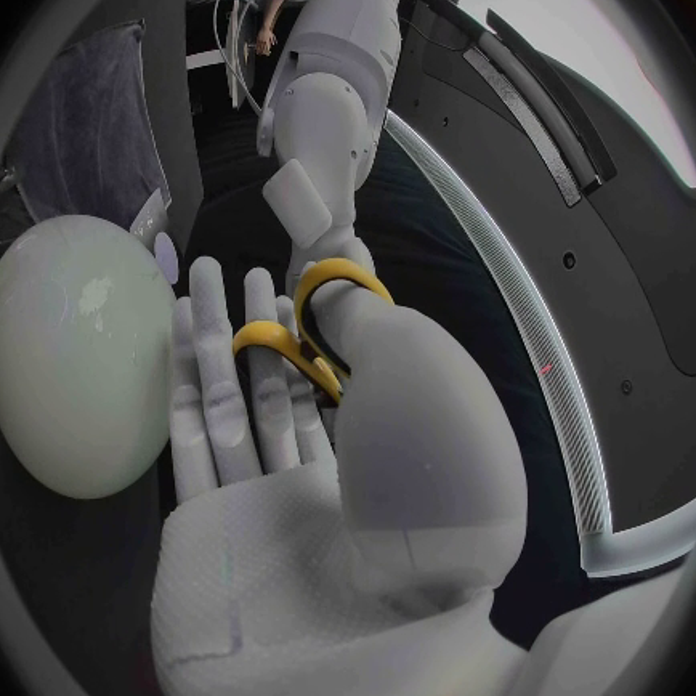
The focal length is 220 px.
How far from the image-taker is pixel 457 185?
4.526ft

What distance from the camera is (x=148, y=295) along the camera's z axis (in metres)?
0.093

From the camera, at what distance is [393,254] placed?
1.096m

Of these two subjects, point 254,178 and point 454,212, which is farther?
point 454,212

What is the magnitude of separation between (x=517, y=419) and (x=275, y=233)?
1.427 metres

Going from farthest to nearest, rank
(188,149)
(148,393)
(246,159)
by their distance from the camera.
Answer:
(246,159) → (188,149) → (148,393)

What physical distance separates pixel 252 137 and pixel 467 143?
1706 mm

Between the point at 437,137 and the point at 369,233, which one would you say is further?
the point at 437,137

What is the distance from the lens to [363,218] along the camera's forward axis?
1156 mm

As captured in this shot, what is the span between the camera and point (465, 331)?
1024 mm

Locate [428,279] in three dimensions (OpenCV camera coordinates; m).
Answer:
(0.435, -0.294, 1.094)

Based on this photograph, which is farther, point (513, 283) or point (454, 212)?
point (454, 212)

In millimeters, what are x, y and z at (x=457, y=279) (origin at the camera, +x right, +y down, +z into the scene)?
(654, -327, 1169)

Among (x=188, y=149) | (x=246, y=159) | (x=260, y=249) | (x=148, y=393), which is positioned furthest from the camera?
(x=246, y=159)

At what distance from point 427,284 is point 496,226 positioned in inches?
27.33

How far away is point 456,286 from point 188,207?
1.258 metres

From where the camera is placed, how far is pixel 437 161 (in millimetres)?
1510

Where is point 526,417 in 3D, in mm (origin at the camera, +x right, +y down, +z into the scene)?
(971, 293, 912)

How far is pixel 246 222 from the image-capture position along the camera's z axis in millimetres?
929

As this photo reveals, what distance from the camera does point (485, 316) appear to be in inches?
43.80

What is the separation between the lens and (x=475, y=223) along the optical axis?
4.280 ft

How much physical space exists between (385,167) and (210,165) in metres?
1.340

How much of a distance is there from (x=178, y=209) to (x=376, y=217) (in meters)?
1.062
